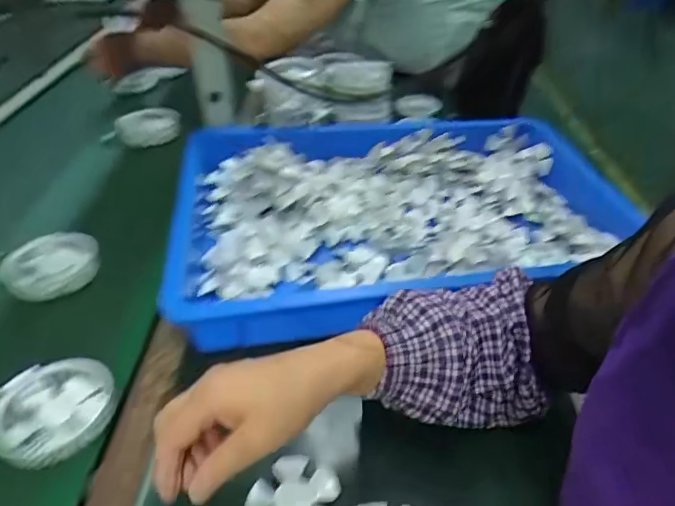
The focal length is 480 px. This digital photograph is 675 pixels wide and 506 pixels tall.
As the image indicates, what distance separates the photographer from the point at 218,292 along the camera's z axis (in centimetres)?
56.5

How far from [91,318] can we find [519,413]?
30.85 inches

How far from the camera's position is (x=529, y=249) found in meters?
0.627

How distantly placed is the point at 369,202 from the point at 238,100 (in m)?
0.275

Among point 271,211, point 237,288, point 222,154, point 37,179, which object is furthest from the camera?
point 37,179

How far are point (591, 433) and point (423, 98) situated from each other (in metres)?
0.855

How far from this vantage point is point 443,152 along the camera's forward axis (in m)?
0.764

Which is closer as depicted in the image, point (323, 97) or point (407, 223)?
point (407, 223)

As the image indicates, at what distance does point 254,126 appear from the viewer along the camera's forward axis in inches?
29.69

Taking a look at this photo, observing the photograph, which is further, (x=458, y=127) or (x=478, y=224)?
(x=458, y=127)

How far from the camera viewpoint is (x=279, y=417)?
1.062 feet

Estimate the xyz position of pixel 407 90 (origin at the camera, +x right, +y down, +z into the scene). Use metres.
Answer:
(0.153, -0.355, 1.040)

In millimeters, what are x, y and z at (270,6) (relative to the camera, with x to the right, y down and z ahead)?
(-117, -432, 852)

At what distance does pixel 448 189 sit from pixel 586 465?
0.513 m

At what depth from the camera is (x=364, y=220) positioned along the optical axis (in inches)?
26.02

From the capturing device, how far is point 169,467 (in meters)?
0.325

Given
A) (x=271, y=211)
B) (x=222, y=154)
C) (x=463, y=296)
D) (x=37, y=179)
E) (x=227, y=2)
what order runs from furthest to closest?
(x=227, y=2), (x=37, y=179), (x=222, y=154), (x=271, y=211), (x=463, y=296)

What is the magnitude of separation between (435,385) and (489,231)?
1.138ft

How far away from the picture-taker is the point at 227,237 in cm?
59.3

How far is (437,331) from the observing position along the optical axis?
36.6 cm

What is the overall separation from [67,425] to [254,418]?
8.90 inches

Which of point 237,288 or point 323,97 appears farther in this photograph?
point 323,97

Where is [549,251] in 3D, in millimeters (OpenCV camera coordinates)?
(283, -3, 622)
